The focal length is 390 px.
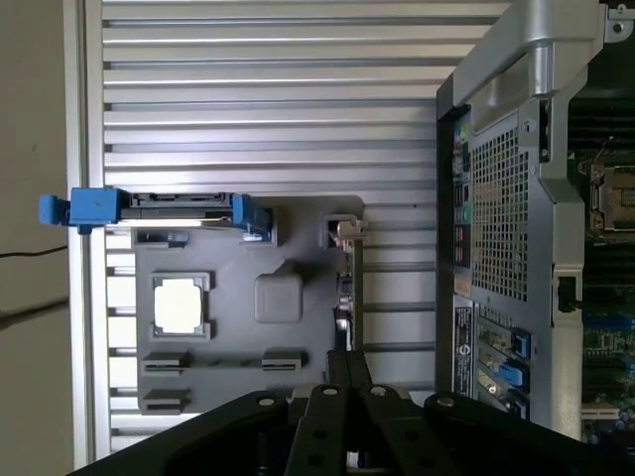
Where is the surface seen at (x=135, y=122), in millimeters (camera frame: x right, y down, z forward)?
(-177, -116, 378)

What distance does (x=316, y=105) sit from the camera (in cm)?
37.9

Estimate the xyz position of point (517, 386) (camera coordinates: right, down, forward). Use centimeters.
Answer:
(12.4, 9.0, 24.2)

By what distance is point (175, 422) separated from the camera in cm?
37.6

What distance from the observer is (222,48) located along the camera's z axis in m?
0.377

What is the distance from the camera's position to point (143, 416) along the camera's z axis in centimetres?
38.3

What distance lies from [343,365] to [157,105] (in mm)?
337

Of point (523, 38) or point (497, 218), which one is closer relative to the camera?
point (523, 38)

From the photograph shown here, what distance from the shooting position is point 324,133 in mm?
379

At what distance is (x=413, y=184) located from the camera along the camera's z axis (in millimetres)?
380

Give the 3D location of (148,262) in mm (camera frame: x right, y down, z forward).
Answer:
(-162, 19, 373)

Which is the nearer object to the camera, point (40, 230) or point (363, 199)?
point (363, 199)

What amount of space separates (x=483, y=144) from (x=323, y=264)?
17.3cm

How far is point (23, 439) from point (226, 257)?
1327mm

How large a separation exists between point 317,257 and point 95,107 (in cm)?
26.0

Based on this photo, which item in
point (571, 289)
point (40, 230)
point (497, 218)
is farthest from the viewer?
point (40, 230)

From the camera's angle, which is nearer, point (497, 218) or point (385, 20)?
point (497, 218)

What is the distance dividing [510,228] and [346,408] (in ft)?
0.666

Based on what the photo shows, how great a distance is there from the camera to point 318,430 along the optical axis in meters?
0.088

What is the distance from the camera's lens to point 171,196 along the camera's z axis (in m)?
0.224

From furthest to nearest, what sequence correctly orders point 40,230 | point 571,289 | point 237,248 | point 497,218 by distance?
point 40,230, point 237,248, point 497,218, point 571,289

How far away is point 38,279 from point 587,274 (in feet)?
4.584

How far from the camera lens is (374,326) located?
38.3 centimetres
